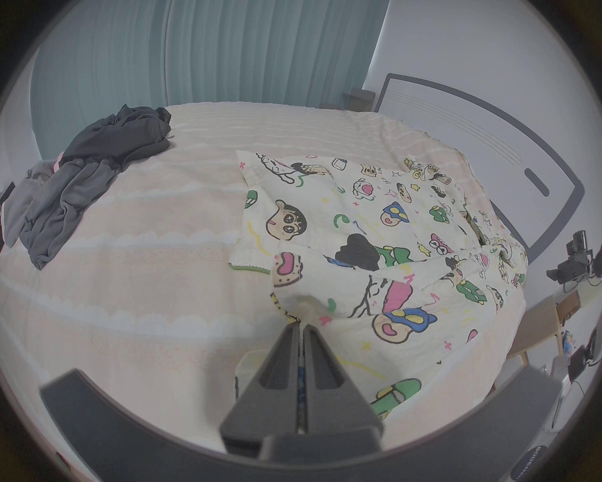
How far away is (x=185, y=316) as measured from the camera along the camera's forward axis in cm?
9.0

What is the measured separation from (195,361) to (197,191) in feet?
0.56

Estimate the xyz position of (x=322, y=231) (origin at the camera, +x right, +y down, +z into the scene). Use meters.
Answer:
(0.020, -0.009, 0.143)

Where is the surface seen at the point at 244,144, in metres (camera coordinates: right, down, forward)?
(-0.109, -0.191, 0.282)

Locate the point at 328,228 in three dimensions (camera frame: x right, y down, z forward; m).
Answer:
(0.025, -0.011, 0.143)

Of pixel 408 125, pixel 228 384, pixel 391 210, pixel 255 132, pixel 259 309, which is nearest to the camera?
pixel 228 384

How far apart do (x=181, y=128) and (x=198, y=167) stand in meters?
0.31

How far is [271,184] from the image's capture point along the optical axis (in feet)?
0.54

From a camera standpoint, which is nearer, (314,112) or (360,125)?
(360,125)

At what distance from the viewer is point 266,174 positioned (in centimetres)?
16.7

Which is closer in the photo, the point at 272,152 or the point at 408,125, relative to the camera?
the point at 272,152

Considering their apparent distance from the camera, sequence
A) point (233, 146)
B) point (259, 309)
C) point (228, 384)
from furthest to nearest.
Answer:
point (233, 146)
point (259, 309)
point (228, 384)

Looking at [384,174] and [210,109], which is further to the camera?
[210,109]

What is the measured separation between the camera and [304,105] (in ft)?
3.97

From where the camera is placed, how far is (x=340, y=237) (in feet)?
0.45

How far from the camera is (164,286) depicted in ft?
0.32

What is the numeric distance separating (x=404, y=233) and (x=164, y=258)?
25.6 centimetres

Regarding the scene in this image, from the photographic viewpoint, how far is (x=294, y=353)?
64mm

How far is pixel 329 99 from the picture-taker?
1222 mm

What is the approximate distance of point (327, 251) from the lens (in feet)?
0.44

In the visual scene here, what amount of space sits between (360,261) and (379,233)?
0.07 metres

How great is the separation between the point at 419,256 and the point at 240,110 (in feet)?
2.60

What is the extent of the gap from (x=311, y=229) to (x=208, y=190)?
0.430ft
